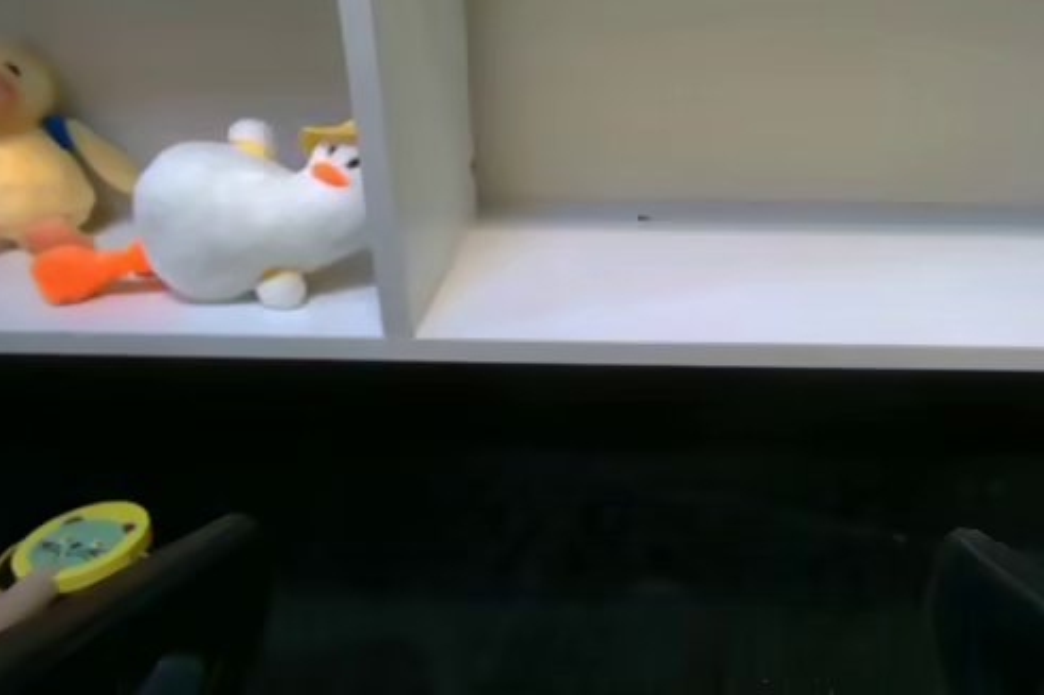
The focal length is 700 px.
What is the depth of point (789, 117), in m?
0.450
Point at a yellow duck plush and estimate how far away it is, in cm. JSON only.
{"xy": [20, 188], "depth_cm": 35.9}
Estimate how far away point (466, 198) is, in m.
0.420
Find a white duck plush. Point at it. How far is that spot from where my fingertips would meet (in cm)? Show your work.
Where the fingertips would meet: at (602, 532), depth: about 9.9 cm
White duck plush: at (247, 224), depth: about 30.0 cm
Forward = object depth - fingertip depth = 30.0 - 9.9 = 20.1 cm
Right of the fingertips: about -15.3 cm
Down from the fingertips: about -7.2 cm
Total distance = sqrt(forward^2 + right^2 + down^2) = sqrt(20.1^2 + (-15.3)^2 + (-7.2)^2) = 26.3 cm
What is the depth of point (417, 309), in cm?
31.5
